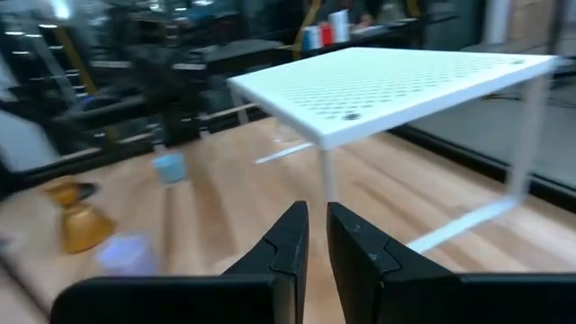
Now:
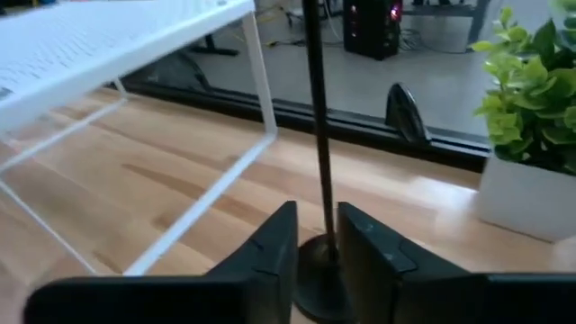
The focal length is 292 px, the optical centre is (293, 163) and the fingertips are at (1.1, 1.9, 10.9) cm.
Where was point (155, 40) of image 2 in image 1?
[457, 90]
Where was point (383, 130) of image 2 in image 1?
out of view
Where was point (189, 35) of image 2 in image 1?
[483, 89]
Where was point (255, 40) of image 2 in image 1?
[537, 101]
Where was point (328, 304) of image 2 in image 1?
out of view
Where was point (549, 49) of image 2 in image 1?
out of view
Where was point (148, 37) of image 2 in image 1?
[452, 87]
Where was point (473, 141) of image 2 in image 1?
out of view
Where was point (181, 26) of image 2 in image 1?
[483, 80]
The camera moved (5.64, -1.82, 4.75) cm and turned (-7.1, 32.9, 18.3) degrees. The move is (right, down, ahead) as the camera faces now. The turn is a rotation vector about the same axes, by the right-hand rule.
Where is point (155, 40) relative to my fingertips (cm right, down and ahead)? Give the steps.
In image 1: (457, 90)
Lens distortion: small
Without the rotation = (457, 90) rotated by (7.1, -32.9, -18.3) degrees = (246, 41)
Shift in x = 246 - 155 = 91 px
Pixels from centre = 246 - 293 = -47 px
Depth = (focal length * move right - pixels from centre * move ahead) / shift = (292 * 5.64 - (-47) * 4.75) / 91 = (1646.88 - (-223.25)) / 91 = 1870.13 / 91 = 20.6 cm
Right of the camera: about -9.9 cm
Down from the camera: about -8.7 cm
From the fingertips = (right, down, depth) - fingertips = (-9.9, -8.7, 20.6) - (1.1, 1.9, 10.9) = (-11.0, -10.6, 9.7) cm
Between the fingers? no
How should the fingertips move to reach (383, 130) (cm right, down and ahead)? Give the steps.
In image 1: out of view, so can't triangulate
Estimated depth: about 31.5 cm
Right of the camera = (x - centre x) * depth / focal length = (383 - 293) * 31.5 / 292 = 9.7 cm
Down from the camera = (y - centre y) * depth / focal length = (130 - 163) * 31.5 / 292 = -3.6 cm
From the fingertips = (right, down, depth) - fingertips = (9.7, -3.6, 31.5) - (1.1, 1.9, 10.9) = (8.6, -5.5, 20.6) cm
Between the fingers? no
